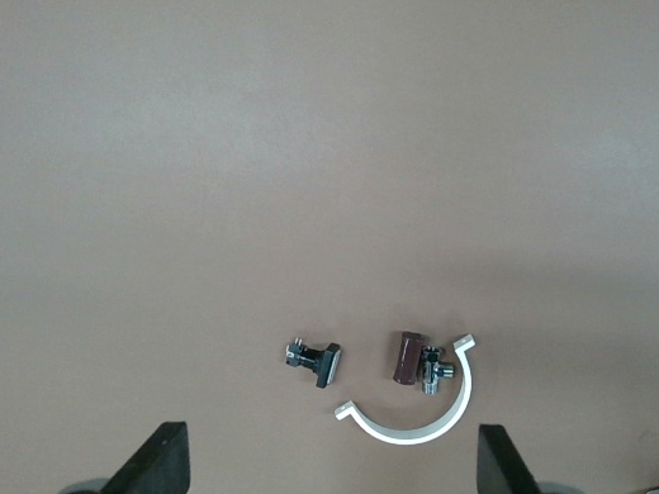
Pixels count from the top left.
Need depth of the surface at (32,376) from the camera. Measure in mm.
664 millimetres
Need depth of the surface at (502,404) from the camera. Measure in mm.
617 millimetres
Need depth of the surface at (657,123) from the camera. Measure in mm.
560 millimetres
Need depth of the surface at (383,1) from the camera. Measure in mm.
571 millimetres
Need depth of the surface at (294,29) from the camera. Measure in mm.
583 millimetres
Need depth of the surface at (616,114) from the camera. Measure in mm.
563 millimetres
